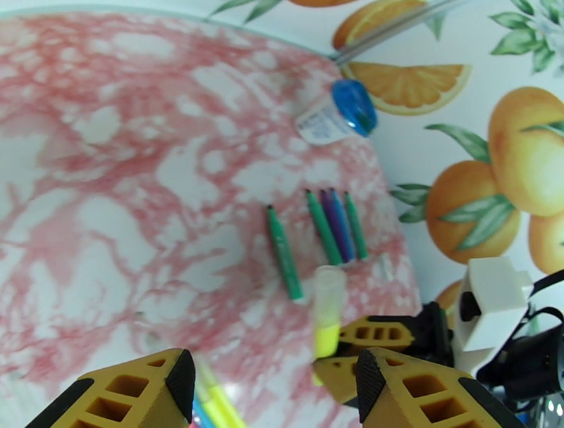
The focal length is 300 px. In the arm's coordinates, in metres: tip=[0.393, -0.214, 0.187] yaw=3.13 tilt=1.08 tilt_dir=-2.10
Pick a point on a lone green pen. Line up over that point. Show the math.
Lone green pen: at (284, 252)
Going straight down, the gripper lands at: (130, 337)
Gap right in the image: about 0.171 m
Gap up in the image: about 0.109 m
Image right, in the arm's axes = (cos(yaw), sin(yaw)) = (cos(3.13), sin(3.13)) = (-1.000, 0.012)
Image up, in the arm's axes = (-sin(yaw), cos(yaw)) = (-0.012, -1.000)
Move = gap right * image right + gap up * image up = 0.171 * (-1.000, 0.012) + 0.109 * (-0.012, -1.000) = (-0.172, -0.107) m
New position = tip + move = (0.393, -0.214) + (-0.172, -0.107) = (0.221, -0.321) m
Distance to move = sqrt((-0.172)^2 + (-0.107)^2) = 0.203 m
Lined up to begin with (within 0.02 m)? 0.203 >= 0.02, so no
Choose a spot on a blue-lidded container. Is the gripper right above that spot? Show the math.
Blue-lidded container: at (338, 116)
Going straight down, the gripper lands at: (130, 337)
Gap right in the image: about 0.205 m
Gap up in the image: about 0.295 m
Image right, in the arm's axes = (cos(yaw), sin(yaw)) = (cos(3.13), sin(3.13)) = (-1.000, 0.012)
Image up, in the arm's axes = (-sin(yaw), cos(yaw)) = (-0.012, -1.000)
Move = gap right * image right + gap up * image up = 0.205 * (-1.000, 0.012) + 0.295 * (-0.012, -1.000) = (-0.209, -0.293) m
New position = tip + move = (0.393, -0.214) + (-0.209, -0.293) = (0.184, -0.507) m
Distance to move = sqrt((-0.209)^2 + (-0.293)^2) = 0.360 m
Lined up (within 0.02 m)? 0.360 >= 0.02, so no
